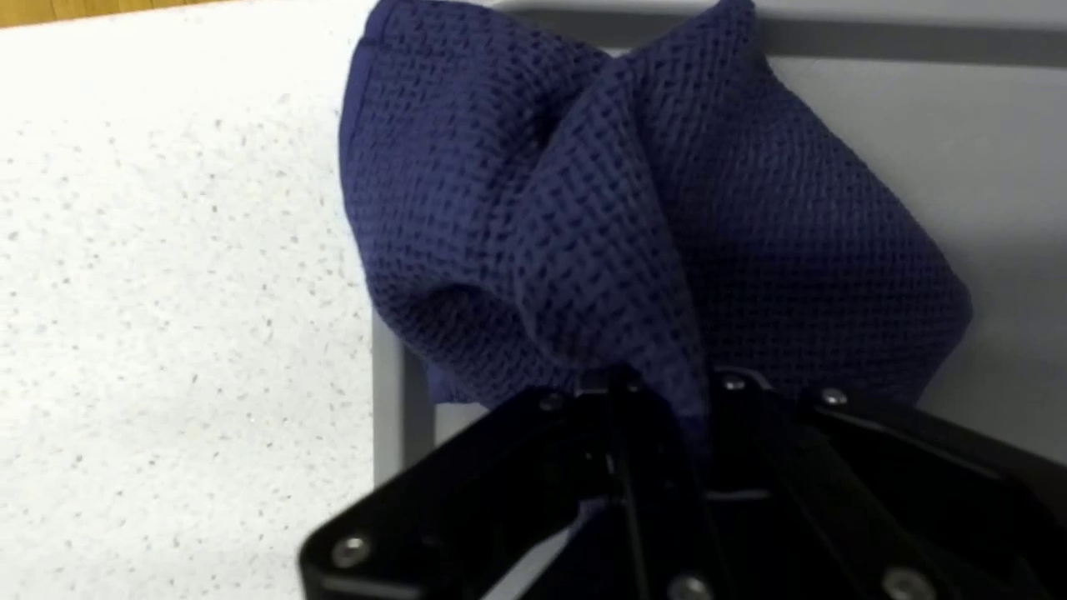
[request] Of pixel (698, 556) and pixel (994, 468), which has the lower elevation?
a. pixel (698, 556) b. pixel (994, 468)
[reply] b
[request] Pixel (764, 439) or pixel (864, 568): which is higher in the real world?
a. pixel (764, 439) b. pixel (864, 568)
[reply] b
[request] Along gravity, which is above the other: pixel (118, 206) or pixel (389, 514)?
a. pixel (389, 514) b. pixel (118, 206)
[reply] a
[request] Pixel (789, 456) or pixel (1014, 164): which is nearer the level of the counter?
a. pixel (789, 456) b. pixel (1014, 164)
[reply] b
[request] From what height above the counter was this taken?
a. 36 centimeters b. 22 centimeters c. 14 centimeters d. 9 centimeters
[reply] b
